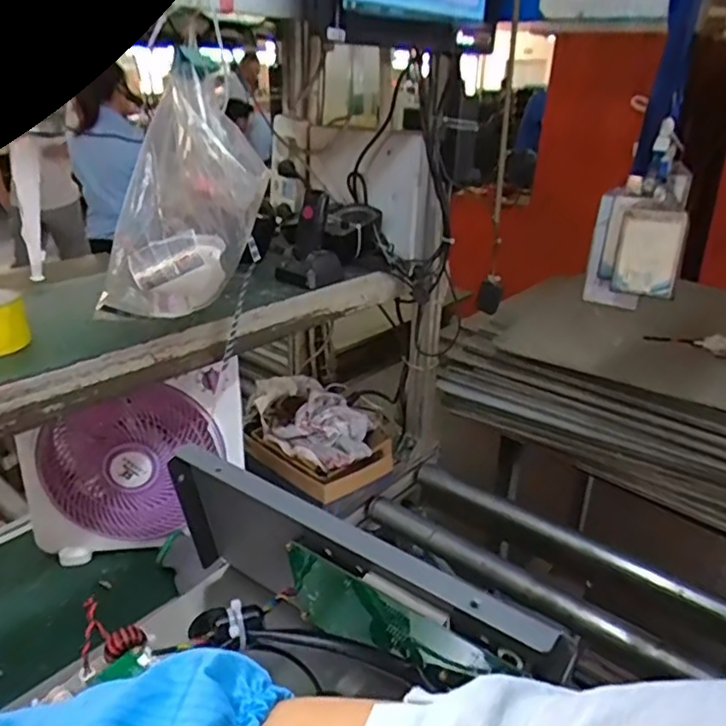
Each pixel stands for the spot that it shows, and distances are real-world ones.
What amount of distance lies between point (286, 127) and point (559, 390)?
741 millimetres

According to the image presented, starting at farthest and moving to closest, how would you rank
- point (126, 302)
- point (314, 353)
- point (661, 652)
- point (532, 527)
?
point (314, 353), point (532, 527), point (661, 652), point (126, 302)

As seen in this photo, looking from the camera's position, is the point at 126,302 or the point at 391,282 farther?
the point at 391,282

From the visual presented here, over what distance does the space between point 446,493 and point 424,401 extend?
7.44 inches

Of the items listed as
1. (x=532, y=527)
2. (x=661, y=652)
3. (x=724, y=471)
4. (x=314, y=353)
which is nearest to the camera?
(x=661, y=652)

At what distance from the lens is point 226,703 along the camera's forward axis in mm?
239

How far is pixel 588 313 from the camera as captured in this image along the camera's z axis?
1.20 meters

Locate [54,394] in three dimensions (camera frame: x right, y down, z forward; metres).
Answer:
(-0.340, 0.034, 0.687)

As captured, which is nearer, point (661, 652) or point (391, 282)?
point (661, 652)

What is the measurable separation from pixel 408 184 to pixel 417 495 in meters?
0.64

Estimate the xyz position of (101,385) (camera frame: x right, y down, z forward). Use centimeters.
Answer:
(-30.4, 2.6, 72.3)

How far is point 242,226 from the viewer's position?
0.69 m

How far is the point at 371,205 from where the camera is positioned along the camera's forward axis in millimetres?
1176

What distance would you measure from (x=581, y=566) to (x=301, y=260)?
2.396ft

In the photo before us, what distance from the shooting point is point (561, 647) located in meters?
0.32

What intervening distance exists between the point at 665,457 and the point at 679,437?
55 mm

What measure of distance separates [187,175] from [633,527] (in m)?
1.36

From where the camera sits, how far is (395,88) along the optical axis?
3.485ft

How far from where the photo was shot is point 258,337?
895 millimetres

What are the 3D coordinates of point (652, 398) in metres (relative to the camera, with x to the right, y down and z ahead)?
(0.485, 0.059, 1.044)

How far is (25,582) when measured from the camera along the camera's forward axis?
0.93 meters

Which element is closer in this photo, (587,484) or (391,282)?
(391,282)

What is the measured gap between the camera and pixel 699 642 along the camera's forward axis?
3.351ft
